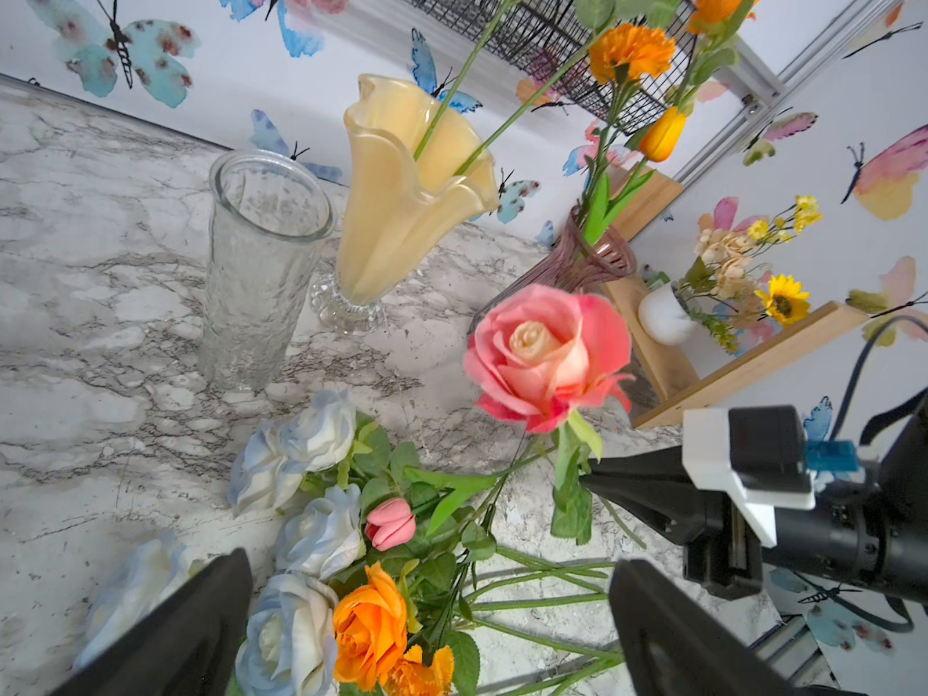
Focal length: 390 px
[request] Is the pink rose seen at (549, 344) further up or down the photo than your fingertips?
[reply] up
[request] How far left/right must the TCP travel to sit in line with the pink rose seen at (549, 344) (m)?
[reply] right 0.053 meters
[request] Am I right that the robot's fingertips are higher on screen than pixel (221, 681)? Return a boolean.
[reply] true
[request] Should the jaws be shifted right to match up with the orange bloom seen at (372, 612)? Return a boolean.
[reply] false
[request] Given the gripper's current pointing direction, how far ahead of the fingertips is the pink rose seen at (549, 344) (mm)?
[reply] about 93 millimeters
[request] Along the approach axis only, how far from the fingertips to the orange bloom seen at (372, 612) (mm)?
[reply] about 98 millimeters
